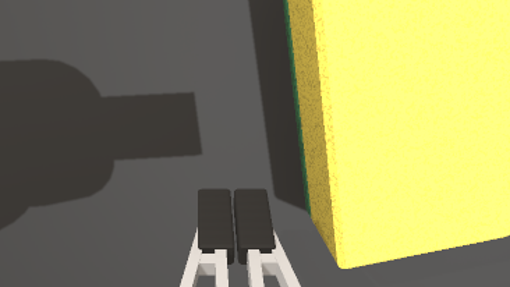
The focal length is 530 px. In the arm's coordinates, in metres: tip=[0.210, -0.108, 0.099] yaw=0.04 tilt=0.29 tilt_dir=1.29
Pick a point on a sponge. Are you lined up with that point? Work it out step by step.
Sponge: pixel (406, 101)
Where the gripper would land: (211, 136)
Gap right in the picture ≈ 0.052 m
Gap up in the picture ≈ 0.024 m
Picture right, in the arm's axes = (cos(yaw), sin(yaw)) = (cos(0.04), sin(0.04)) = (0.999, 0.040)
Picture up, in the arm's axes = (-sin(yaw), cos(yaw)) = (-0.040, 0.999)
Move = gap right · picture right + gap up · picture up = 0.052 · (0.999, 0.040) + 0.024 · (-0.040, 0.999) = (0.051, 0.026) m
Goal = tip + move = (0.210, -0.108) + (0.051, 0.026) = (0.261, -0.082) m
Length of the move = √(0.051² + 0.026²) = 0.057 m
Lined up (within 0.02 m)? 0.057 ≥ 0.02, so no
